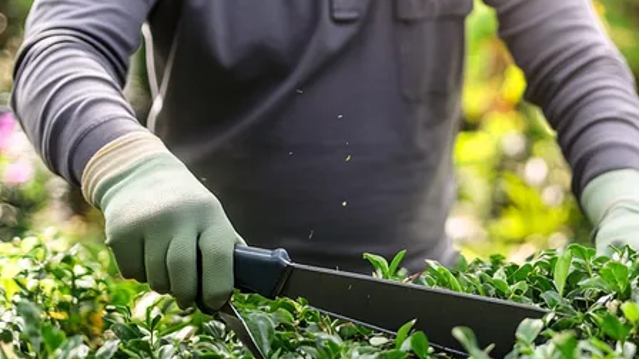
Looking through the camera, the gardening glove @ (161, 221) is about 1.49 m away.
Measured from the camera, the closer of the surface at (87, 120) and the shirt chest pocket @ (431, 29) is the surface at (87, 120).
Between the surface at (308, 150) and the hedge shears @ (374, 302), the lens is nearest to the hedge shears @ (374, 302).
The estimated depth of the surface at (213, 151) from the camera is 1.91 m.
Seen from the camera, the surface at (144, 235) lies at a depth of 1.51 m.
